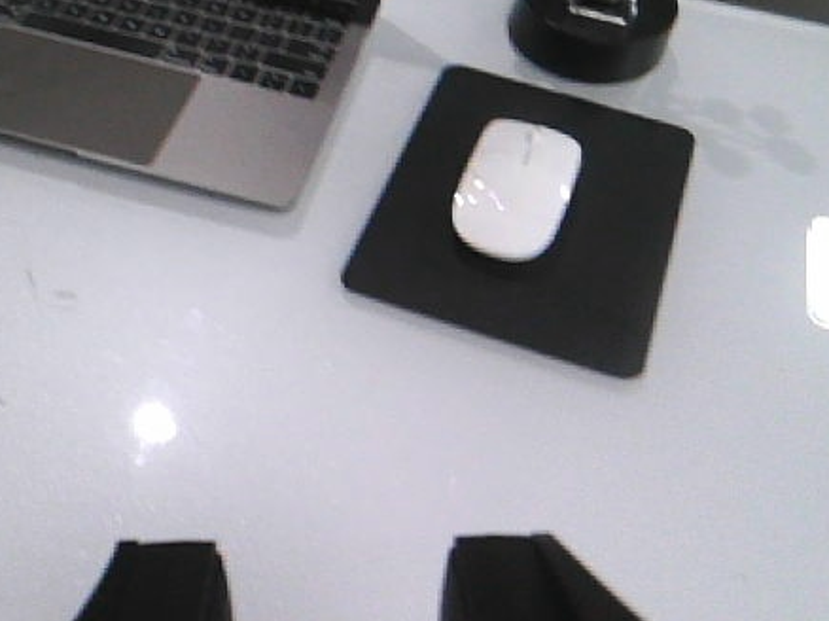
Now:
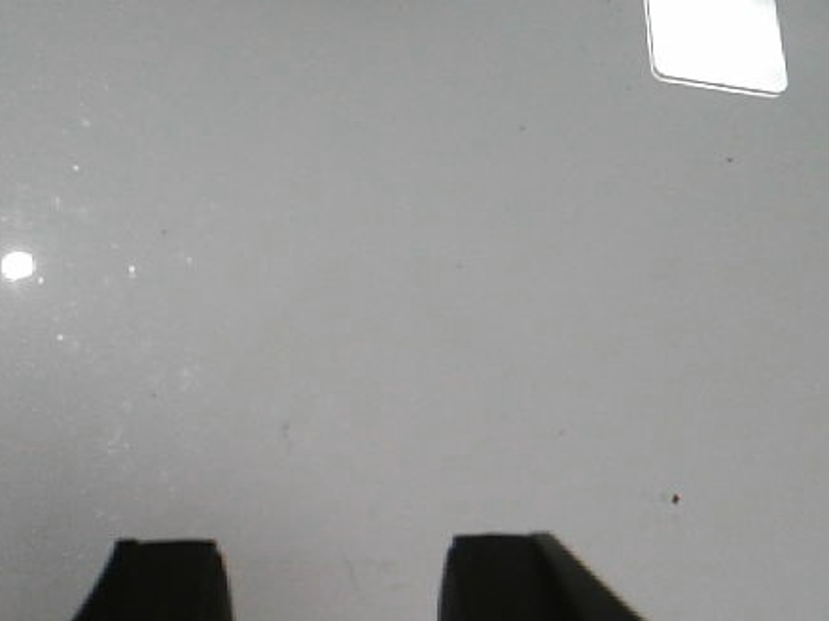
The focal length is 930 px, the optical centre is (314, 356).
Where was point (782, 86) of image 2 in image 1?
out of view
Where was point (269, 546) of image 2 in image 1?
out of view
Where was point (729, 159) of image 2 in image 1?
out of view
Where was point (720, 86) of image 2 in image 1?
out of view
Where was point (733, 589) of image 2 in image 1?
out of view
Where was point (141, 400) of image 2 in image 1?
out of view
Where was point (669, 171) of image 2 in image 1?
out of view
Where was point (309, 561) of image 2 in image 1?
out of view
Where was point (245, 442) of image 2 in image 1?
out of view
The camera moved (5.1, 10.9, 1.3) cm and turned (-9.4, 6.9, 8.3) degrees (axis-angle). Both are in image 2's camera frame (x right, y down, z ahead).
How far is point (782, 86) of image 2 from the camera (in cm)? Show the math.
Same point in image 1: out of view, so can't triangulate
Estimated depth ≈ 45.9 cm
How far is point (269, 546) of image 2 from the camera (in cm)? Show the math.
Same point in image 1: out of view, so can't triangulate
Estimated depth ≈ 33.0 cm
